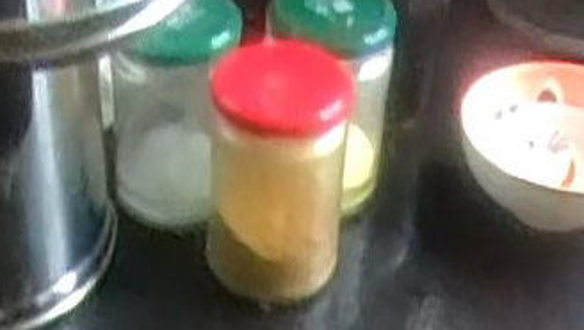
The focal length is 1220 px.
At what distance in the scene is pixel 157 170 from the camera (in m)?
0.649

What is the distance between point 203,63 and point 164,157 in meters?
0.073

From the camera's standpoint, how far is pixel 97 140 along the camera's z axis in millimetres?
614

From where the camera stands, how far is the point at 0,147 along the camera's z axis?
20.64 inches

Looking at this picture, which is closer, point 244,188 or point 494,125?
point 244,188

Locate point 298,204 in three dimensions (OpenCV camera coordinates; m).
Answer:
(0.003, 0.019, 0.594)

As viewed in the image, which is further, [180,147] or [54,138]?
[180,147]

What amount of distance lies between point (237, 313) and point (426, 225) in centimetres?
12.1

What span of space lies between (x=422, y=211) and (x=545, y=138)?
102mm

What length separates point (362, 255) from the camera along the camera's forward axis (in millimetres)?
664

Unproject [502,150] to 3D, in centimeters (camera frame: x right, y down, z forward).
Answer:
(12.0, -0.8, 70.0)

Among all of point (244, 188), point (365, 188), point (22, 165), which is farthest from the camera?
point (365, 188)

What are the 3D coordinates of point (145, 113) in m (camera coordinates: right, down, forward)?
(-0.076, -0.027, 0.630)

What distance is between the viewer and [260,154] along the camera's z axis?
56.8 centimetres

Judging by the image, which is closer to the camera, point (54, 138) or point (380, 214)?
point (54, 138)

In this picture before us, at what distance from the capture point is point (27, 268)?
577 millimetres

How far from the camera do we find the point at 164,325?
23.70 inches

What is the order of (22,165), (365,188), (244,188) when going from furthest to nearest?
(365,188) > (244,188) > (22,165)

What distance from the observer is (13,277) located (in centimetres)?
57.4

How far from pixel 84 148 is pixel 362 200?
154mm

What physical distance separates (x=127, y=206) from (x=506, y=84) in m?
0.223

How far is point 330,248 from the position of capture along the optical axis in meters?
0.625

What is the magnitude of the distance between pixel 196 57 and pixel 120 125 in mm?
70
